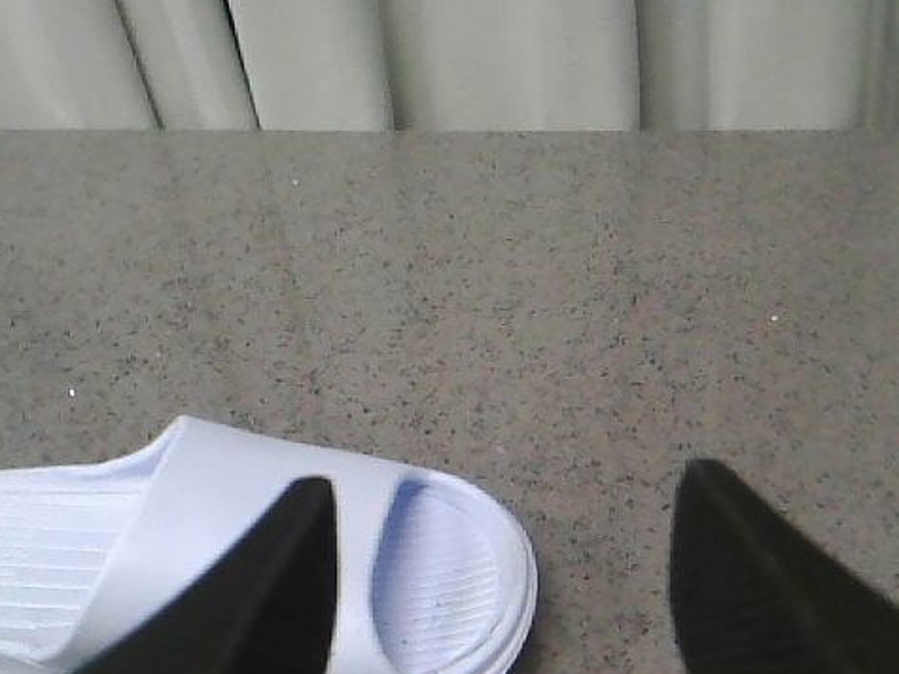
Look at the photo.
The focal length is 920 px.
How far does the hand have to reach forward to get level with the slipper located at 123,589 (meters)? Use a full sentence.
In the pointing direction, the distance still to close between the jaws and the slipper located at 123,589 is 0.120 meters.
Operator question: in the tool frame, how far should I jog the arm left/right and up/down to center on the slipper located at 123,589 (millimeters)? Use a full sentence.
The sideways and vertical offset from the gripper's axis to the slipper located at 123,589 is 108 millimeters to the left and 103 millimeters down.
